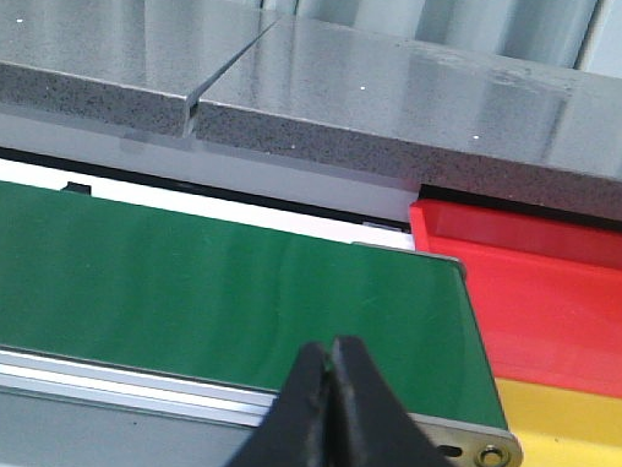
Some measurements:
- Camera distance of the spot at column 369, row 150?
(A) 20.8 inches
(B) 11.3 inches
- (A)
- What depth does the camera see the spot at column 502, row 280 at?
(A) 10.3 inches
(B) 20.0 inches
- (B)
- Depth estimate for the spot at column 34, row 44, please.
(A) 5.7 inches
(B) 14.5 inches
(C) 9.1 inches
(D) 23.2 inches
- (D)
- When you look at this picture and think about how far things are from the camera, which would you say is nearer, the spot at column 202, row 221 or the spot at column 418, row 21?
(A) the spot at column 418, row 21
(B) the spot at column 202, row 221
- (B)
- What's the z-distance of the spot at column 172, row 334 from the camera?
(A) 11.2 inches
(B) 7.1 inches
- (A)
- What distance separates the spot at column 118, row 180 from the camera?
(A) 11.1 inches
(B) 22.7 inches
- (B)
